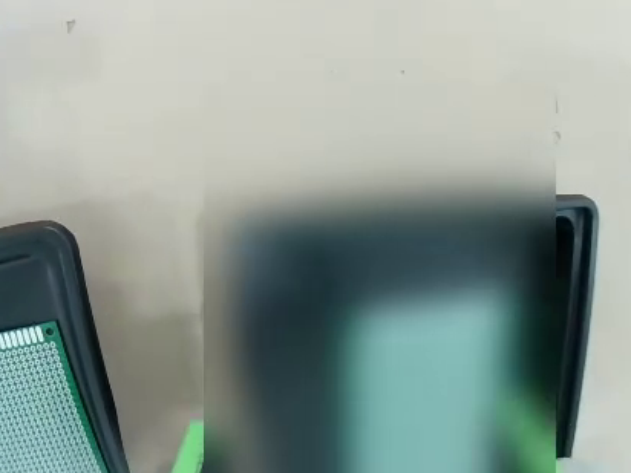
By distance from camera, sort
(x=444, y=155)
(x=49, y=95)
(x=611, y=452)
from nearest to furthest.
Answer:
1. (x=49, y=95)
2. (x=444, y=155)
3. (x=611, y=452)

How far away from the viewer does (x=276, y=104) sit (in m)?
0.183

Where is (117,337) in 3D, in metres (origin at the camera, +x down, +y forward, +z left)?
(0.034, 0.180, 0.069)

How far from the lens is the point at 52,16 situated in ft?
0.513

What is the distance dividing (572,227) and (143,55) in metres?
0.165

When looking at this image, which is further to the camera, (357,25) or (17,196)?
(357,25)

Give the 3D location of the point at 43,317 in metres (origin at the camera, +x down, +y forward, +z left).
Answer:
(0.026, 0.172, 0.093)

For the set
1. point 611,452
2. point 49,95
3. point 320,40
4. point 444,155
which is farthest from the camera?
point 611,452

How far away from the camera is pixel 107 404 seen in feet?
0.503

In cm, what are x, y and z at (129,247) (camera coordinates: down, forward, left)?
(0.3, 17.8, 6.2)

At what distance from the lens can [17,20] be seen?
15.3cm

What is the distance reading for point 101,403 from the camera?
0.501ft

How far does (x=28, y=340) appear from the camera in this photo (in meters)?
0.170

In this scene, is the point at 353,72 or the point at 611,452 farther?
the point at 611,452

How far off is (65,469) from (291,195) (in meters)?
0.132

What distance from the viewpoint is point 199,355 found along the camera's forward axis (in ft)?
0.625

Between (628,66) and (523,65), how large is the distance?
67 mm

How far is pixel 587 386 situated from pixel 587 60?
162 mm

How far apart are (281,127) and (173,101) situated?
0.122 feet

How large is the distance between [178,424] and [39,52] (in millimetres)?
138

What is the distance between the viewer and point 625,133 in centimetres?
23.1

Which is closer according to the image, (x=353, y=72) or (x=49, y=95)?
(x=49, y=95)

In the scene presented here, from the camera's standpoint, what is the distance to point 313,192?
0.631ft
